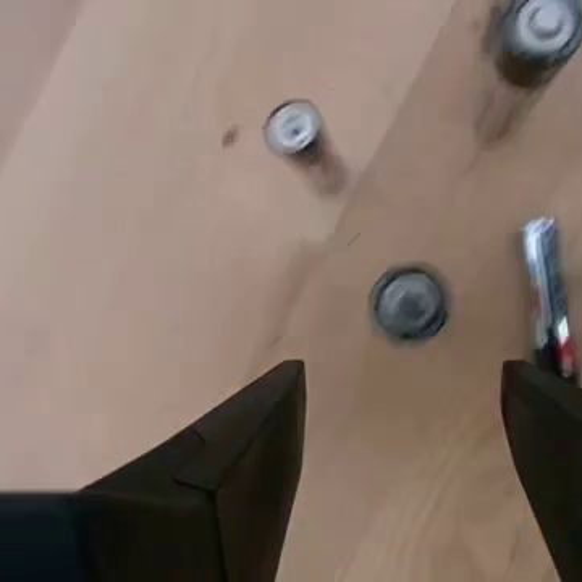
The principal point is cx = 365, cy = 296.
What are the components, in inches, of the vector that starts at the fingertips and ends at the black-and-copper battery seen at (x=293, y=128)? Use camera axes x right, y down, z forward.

(-0.9, -2.0, -0.5)

